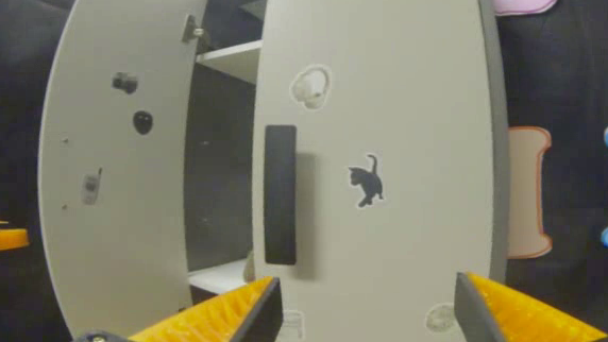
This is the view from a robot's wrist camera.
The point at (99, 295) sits 411 millimeters from the camera.
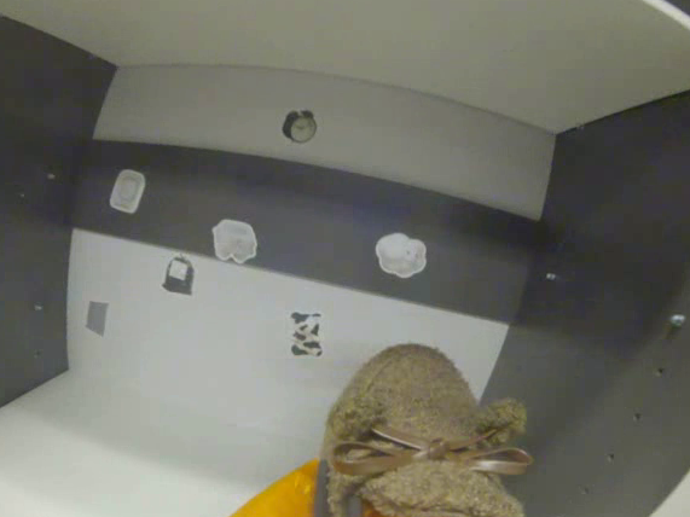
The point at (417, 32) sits 235 millimeters from the camera.
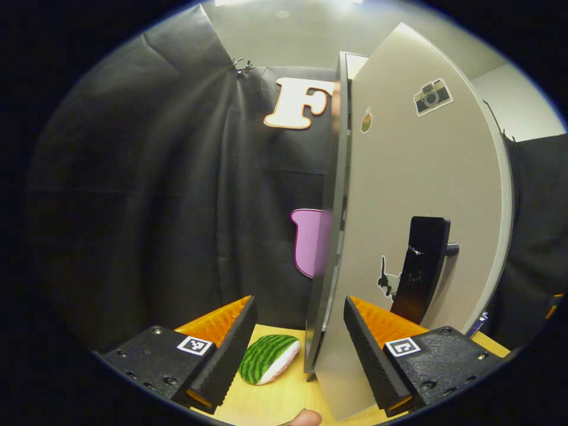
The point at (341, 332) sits 231 millimeters from the camera.
